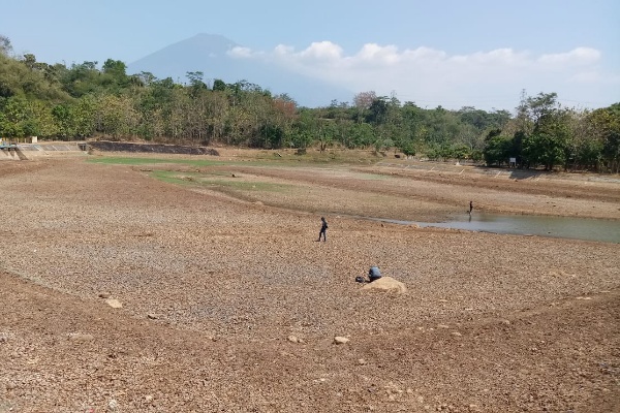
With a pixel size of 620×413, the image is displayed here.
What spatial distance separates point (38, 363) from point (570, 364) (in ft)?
40.5

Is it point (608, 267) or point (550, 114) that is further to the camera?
point (550, 114)

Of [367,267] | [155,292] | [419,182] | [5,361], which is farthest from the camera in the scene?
[419,182]

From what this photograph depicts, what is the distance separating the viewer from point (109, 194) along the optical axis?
39406mm

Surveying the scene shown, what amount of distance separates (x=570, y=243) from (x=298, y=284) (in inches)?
744

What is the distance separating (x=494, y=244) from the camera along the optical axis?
28.1m

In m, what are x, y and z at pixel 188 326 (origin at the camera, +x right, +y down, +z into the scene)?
(-3.30, 3.27, 14.16)

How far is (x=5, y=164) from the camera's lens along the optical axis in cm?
5784

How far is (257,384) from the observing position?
11039mm

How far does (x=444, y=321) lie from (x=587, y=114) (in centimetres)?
6983

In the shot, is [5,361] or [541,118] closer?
[5,361]

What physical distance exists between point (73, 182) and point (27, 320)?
35475 millimetres

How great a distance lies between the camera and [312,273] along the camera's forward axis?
66.9ft

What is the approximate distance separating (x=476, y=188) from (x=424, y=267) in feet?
133

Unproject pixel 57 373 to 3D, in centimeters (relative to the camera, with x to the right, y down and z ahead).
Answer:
(-522, 345, 1077)

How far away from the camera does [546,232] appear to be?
33906 mm

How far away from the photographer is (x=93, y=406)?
9625 millimetres

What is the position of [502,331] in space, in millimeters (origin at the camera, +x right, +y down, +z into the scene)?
(5501, 3584, 14875)

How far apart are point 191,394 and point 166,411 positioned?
2.43 ft

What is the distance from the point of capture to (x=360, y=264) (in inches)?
863

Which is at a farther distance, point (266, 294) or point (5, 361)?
point (266, 294)

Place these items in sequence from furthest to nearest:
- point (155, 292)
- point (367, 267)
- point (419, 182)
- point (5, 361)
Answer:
point (419, 182) > point (367, 267) > point (155, 292) > point (5, 361)

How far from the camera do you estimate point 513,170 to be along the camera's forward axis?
72500mm
